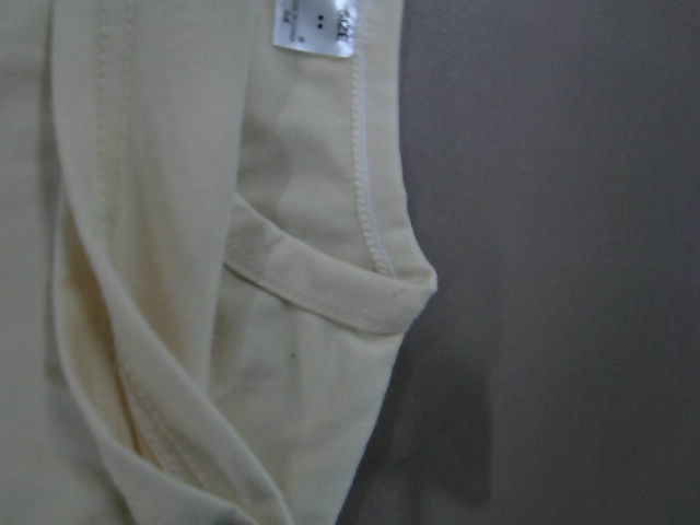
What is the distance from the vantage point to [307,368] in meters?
0.153

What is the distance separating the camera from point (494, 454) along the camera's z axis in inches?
6.70

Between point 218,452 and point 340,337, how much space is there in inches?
1.87

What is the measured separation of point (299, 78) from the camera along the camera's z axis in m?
0.159

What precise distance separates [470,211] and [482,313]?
0.115 ft

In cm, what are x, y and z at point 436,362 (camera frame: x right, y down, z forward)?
(2.8, 3.4, 16.7)

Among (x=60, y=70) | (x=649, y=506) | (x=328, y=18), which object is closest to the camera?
(x=60, y=70)

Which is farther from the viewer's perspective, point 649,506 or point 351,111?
point 649,506

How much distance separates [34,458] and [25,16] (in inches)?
4.72

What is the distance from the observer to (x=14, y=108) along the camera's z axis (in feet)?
0.449

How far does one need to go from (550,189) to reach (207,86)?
121 mm

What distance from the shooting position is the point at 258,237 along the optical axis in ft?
0.496

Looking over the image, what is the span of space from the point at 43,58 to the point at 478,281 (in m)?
0.147

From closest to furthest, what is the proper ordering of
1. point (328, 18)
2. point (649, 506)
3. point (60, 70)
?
point (60, 70) < point (328, 18) < point (649, 506)

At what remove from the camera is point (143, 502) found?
0.135 m

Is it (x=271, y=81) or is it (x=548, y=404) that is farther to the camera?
(x=548, y=404)

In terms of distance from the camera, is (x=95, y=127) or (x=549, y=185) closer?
(x=95, y=127)

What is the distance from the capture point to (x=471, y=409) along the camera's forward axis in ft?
0.554

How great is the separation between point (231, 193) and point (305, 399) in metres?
0.066

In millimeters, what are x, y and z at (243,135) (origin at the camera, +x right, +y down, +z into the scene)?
(-32, -38, 152)

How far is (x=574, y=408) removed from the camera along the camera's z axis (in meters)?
0.179

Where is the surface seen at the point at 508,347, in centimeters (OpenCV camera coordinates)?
(5.4, 3.0, 17.4)

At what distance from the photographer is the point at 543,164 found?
18.1 centimetres
